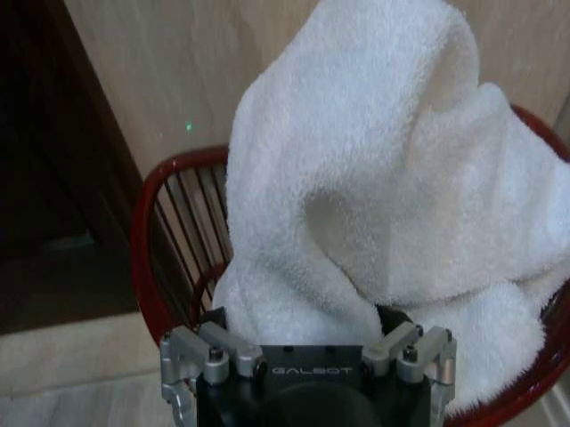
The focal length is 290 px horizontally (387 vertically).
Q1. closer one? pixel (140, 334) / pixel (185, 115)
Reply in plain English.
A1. Weighing pixel (140, 334) against pixel (185, 115) for camera distance, the nearer is pixel (185, 115).

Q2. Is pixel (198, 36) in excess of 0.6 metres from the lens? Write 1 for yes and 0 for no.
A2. 0

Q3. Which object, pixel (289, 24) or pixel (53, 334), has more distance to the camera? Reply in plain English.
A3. Out of pixel (289, 24) and pixel (53, 334), the one further from the camera is pixel (53, 334).

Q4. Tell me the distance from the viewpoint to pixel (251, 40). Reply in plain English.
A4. Pixel (251, 40) appears at a camera distance of 0.295 metres.

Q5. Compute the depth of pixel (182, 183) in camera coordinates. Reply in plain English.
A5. The picture puts pixel (182, 183) at a depth of 0.368 metres.

